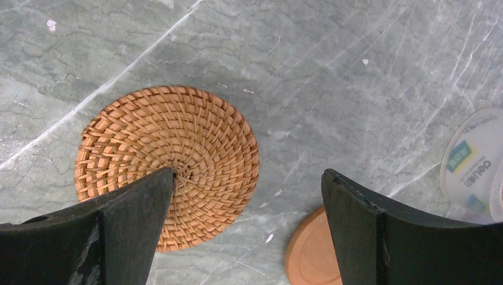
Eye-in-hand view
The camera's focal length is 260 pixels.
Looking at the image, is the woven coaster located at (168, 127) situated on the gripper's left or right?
left
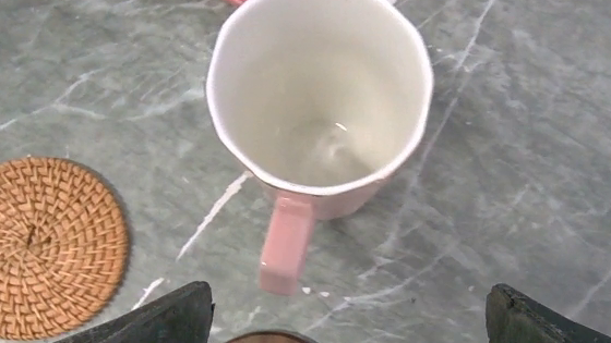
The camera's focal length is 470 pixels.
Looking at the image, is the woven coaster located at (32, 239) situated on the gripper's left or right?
left
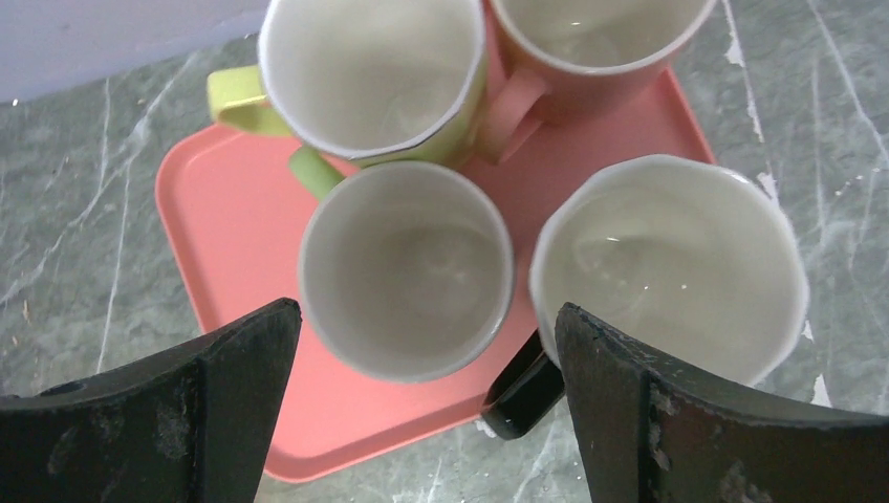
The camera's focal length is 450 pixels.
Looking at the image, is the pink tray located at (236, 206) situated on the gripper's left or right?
left
